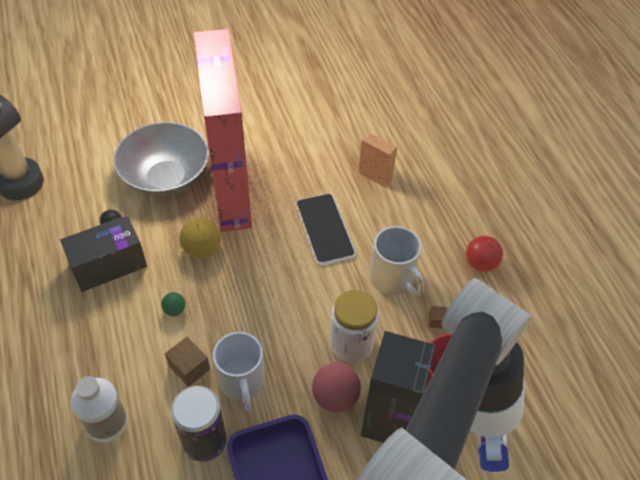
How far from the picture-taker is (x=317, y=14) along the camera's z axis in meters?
1.687

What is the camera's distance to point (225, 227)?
129.4 centimetres

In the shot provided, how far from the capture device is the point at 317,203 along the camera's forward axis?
4.389 feet

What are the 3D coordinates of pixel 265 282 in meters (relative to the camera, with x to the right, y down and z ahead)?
(-0.094, 0.073, 1.242)

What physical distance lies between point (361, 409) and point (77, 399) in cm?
41.5

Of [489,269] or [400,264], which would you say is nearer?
[400,264]

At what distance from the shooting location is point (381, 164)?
1334mm

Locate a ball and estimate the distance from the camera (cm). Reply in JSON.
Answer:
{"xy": [173, 304], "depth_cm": 117.0}

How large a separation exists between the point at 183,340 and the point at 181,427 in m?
0.191

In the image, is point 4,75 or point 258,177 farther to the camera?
point 4,75

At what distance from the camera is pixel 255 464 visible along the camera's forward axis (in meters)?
1.051

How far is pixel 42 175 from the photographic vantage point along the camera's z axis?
4.452 ft

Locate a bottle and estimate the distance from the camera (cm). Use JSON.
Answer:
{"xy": [99, 409], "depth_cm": 99.8}

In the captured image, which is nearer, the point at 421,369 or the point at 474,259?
the point at 421,369

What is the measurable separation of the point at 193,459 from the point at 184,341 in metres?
0.179

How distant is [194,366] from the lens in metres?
1.099

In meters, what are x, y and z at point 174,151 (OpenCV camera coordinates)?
(-0.282, -0.172, 1.403)

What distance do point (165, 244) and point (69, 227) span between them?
18.0cm

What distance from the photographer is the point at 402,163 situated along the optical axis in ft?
4.636
